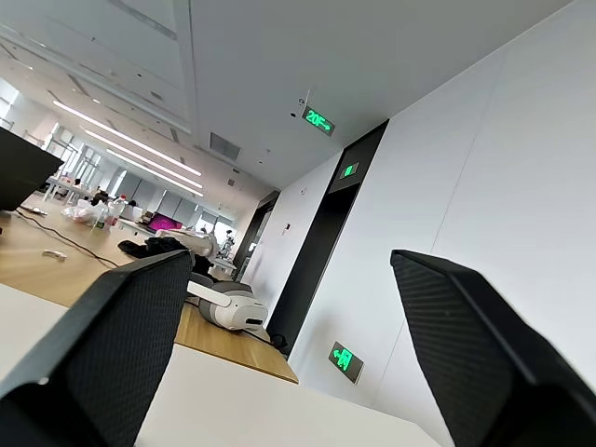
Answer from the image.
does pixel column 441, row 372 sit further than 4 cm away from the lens Yes
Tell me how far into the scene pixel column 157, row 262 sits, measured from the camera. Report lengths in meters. 0.080
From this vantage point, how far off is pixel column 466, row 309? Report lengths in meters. 0.063
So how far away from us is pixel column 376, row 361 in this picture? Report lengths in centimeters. 132.7
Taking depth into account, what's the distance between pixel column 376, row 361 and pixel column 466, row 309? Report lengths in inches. 55.9
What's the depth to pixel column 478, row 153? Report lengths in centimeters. 133.9
